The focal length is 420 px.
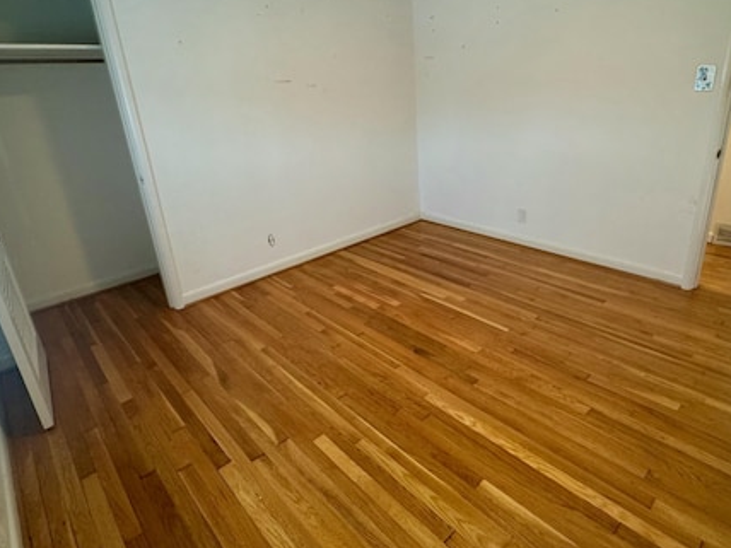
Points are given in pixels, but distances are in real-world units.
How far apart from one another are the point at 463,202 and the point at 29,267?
11.6ft

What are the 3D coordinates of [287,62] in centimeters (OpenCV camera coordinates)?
(-57, -161, 313)

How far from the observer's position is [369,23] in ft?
11.4

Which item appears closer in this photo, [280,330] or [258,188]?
[280,330]

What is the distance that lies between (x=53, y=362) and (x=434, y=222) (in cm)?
325

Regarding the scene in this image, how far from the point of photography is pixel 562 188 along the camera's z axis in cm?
321

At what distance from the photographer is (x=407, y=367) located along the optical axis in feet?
7.56

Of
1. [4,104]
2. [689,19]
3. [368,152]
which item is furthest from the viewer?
[368,152]

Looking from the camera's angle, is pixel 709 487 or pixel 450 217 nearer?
pixel 709 487

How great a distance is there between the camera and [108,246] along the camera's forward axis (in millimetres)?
3612

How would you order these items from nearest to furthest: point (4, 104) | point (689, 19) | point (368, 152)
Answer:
point (689, 19) < point (4, 104) < point (368, 152)

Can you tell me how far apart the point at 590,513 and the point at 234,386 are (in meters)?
1.69

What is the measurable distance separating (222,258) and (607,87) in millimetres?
3045

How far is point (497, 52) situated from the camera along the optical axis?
127 inches

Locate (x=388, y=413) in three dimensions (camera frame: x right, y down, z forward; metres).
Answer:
(0.12, 0.63, 2.02)

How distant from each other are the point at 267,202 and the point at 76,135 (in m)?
1.43

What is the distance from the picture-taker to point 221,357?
257 cm

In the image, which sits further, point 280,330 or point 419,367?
point 280,330

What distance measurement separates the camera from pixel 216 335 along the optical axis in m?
2.79

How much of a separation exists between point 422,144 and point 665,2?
2.31 m

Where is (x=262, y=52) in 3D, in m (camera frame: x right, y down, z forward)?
(-0.73, -1.61, 2.99)

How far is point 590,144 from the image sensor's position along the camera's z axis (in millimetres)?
2930

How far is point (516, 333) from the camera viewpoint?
8.10 ft
